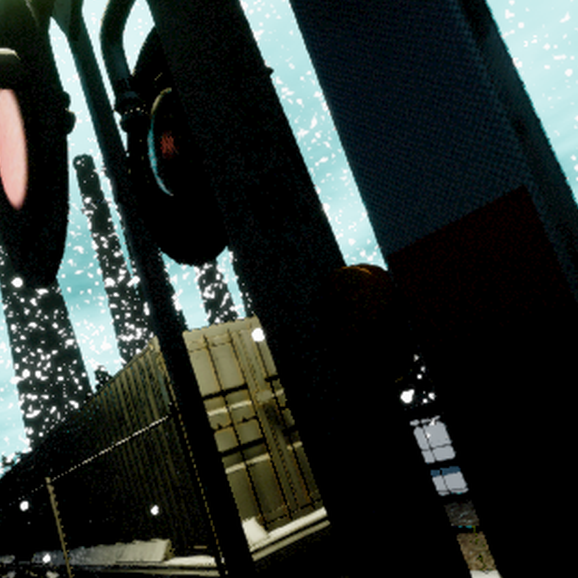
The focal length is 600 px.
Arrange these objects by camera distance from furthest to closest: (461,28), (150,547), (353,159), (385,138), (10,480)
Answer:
(10,480)
(150,547)
(353,159)
(385,138)
(461,28)

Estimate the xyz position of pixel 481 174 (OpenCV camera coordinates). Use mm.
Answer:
(224, -137, 720)

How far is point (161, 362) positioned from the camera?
24.0ft

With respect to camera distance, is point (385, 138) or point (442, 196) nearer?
point (442, 196)

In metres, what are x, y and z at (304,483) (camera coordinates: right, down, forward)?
(0.16, 2.48, 7.76)

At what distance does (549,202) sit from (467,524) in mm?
11209

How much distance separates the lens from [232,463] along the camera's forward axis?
24.4 feet

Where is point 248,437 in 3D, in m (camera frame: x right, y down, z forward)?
(-0.55, 1.88, 7.64)

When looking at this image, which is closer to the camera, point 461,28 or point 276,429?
point 461,28

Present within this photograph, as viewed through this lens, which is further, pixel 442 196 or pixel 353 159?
pixel 353 159

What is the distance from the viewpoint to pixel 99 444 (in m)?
9.96

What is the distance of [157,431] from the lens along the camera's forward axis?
7813mm

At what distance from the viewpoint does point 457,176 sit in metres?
0.75

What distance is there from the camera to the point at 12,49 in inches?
55.8

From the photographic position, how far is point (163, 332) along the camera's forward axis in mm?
5331

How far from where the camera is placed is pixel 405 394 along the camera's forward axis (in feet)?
22.7

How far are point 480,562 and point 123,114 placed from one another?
28.9 ft

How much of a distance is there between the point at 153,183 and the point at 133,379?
683cm

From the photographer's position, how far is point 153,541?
27.4 feet

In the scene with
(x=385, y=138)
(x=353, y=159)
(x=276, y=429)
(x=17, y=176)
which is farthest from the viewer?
(x=276, y=429)

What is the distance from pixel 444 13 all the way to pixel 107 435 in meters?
9.75

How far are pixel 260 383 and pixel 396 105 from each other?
24.2ft

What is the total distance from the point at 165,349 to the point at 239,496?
2.80 meters
